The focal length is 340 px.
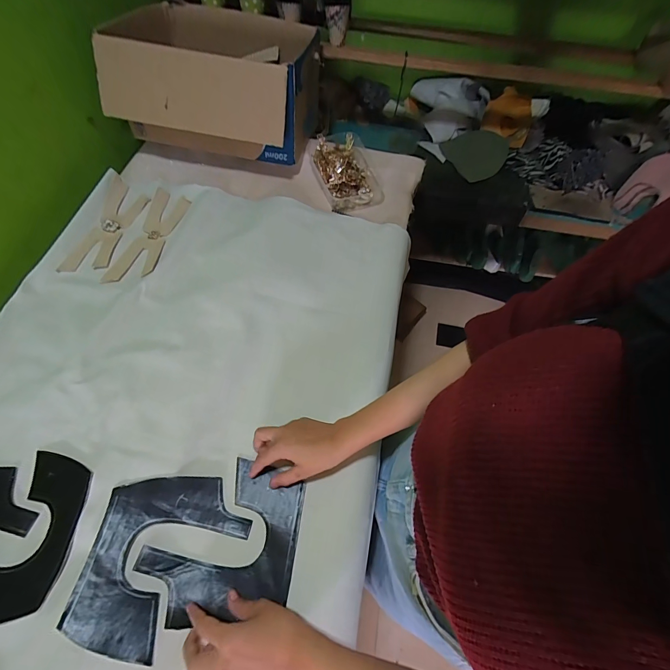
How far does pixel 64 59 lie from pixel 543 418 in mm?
915

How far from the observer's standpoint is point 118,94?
1.979 ft

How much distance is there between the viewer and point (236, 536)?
437 millimetres

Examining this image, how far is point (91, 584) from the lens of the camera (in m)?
0.380

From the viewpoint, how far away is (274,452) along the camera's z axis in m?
0.432

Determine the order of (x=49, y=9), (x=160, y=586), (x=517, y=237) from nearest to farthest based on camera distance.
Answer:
1. (x=160, y=586)
2. (x=49, y=9)
3. (x=517, y=237)

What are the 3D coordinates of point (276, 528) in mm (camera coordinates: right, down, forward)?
(-76, 252, 444)

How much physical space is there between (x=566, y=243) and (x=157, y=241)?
48.24 inches

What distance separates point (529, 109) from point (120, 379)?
45.08 inches

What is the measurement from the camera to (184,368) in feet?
1.661

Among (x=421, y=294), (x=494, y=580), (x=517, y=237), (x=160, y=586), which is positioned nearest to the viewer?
(x=494, y=580)

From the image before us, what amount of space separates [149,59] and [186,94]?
67mm

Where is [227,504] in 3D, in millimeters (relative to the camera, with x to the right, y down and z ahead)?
(-141, 223, 450)

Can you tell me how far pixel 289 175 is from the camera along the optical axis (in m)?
0.738

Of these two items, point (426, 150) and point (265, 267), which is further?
point (426, 150)

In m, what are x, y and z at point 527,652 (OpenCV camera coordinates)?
(0.087, 0.145, 0.155)

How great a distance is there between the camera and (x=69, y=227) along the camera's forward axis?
623 mm

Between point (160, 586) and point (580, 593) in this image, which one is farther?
point (160, 586)

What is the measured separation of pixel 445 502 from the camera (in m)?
0.224

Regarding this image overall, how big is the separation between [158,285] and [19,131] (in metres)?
0.308

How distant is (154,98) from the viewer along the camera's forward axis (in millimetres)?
605

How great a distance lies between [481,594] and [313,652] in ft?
0.842

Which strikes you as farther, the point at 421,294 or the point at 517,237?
the point at 421,294
